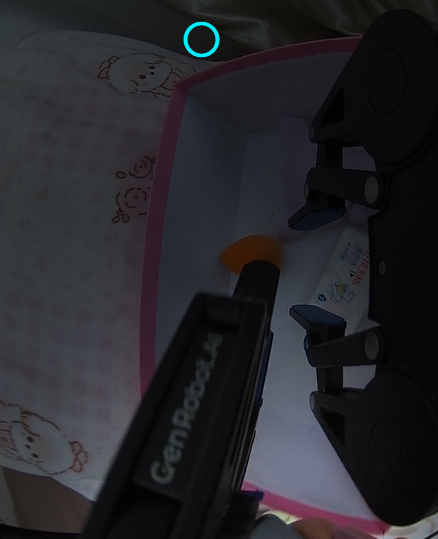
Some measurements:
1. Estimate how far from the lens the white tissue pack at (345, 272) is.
I'd estimate 179 mm.
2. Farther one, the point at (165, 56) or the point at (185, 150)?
The point at (165, 56), I'd say.
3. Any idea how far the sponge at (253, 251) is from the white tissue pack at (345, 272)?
Straight line: 74 mm.
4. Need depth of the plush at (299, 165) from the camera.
185 mm from the camera.
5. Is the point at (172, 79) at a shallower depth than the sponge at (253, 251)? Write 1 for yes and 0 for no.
0
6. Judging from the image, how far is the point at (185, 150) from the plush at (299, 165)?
Just about 89 mm.
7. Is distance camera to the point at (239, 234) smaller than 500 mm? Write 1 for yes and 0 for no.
1
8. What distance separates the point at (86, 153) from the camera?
Roughly 243 mm.
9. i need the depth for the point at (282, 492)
It's 127 mm away.
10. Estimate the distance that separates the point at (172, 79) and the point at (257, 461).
Estimated: 410 mm.
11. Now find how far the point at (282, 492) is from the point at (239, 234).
About 229 mm apart.
